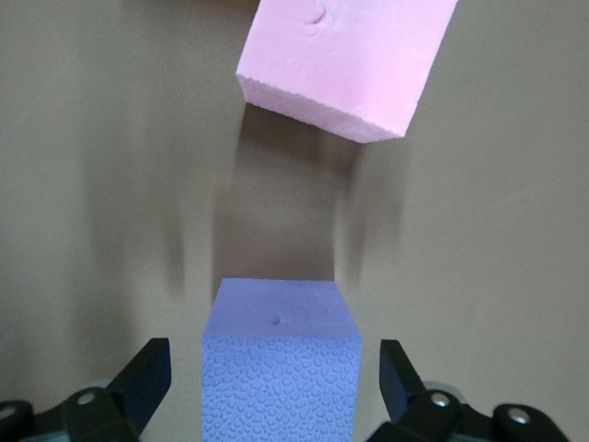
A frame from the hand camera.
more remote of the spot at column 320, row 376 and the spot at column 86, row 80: the spot at column 86, row 80
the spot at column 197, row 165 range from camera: 17.5 centimetres
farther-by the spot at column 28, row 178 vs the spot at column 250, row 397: 3.4 centimetres
